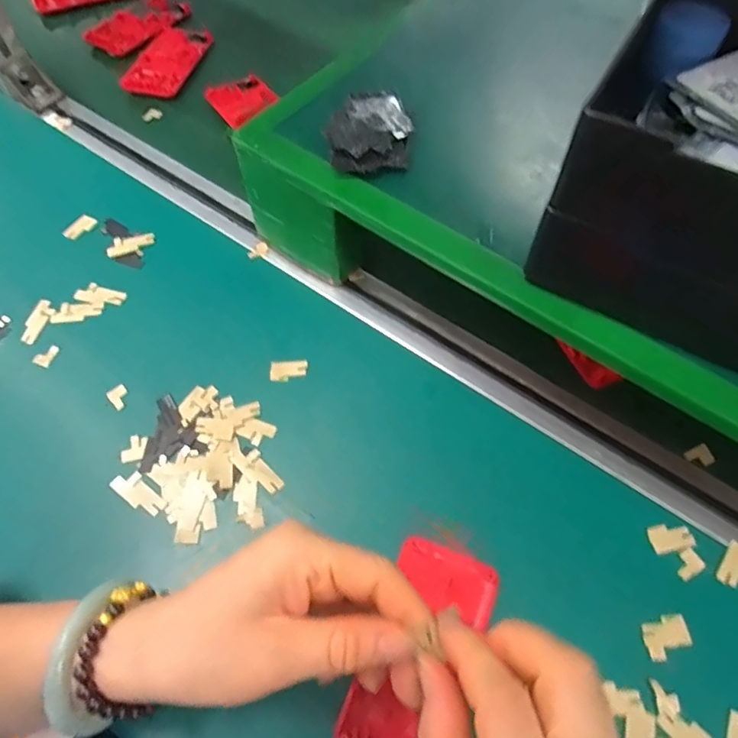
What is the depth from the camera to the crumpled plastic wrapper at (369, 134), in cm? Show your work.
Edge pixels: (324, 131), (414, 131)
Real size parallel to the image plane ≈ 6.1 cm
Size in pixels = 414 - 324 = 90 px
Focal length ≈ 540 px
Distance = focal length · real size / size in pixels = 540 · 6.1 / 90 = 36.6 cm
